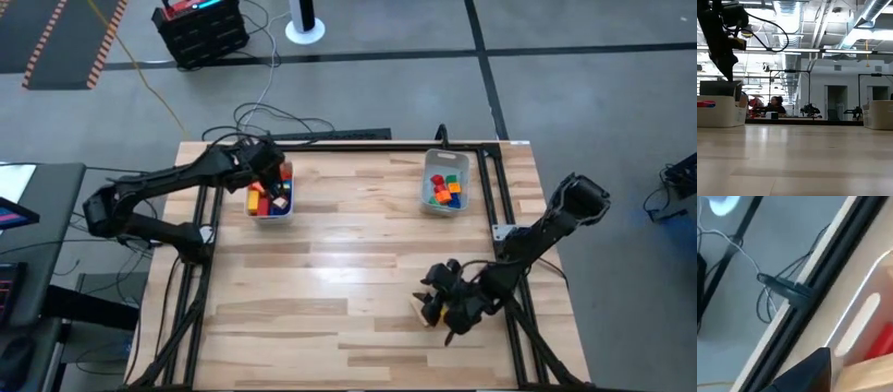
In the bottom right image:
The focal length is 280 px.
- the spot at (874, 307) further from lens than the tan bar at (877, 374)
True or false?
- true
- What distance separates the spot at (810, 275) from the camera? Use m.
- approx. 0.303 m
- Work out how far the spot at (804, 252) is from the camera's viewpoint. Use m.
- approx. 1.473 m
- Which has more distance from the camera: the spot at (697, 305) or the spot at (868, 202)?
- the spot at (697, 305)
